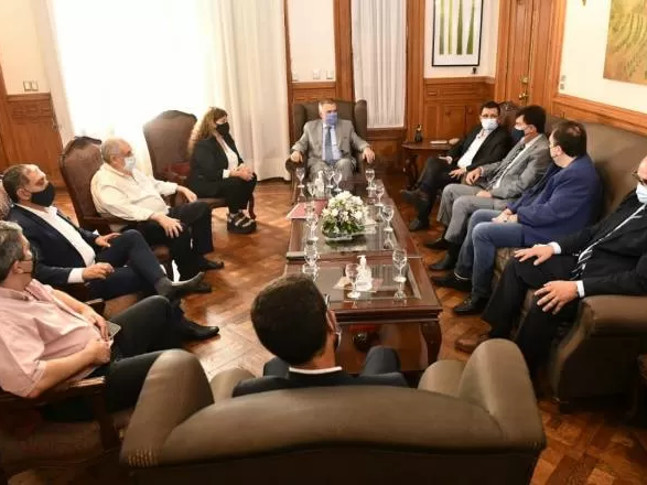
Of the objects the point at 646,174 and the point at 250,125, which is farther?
the point at 250,125

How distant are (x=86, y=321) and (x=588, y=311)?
71.8 inches

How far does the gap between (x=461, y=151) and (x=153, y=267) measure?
2.72 meters

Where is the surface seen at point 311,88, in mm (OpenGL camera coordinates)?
(-124, 1583, -5657)

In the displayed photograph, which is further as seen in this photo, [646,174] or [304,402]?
[646,174]

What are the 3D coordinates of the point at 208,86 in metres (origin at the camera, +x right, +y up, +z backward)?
(-1.15, 1.57, -5.56)

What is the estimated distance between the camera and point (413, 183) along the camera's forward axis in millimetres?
5403

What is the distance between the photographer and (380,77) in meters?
5.61

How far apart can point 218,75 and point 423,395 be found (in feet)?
16.7

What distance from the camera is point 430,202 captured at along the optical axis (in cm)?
433

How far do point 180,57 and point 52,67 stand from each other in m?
1.24

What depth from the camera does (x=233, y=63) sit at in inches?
217

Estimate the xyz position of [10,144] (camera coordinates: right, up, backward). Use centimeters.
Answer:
(-320, 100, -569)

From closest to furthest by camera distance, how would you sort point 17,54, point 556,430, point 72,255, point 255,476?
1. point 255,476
2. point 556,430
3. point 72,255
4. point 17,54

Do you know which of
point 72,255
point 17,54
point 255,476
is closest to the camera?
point 255,476

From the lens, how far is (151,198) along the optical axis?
3414mm

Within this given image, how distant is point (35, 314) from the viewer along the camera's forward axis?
172 centimetres

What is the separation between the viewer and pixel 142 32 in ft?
17.7

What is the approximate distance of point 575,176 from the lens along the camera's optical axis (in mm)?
2760

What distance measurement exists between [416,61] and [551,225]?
3235 millimetres

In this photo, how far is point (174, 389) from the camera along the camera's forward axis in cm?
110

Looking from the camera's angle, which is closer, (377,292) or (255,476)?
(255,476)

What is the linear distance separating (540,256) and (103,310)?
1929 mm
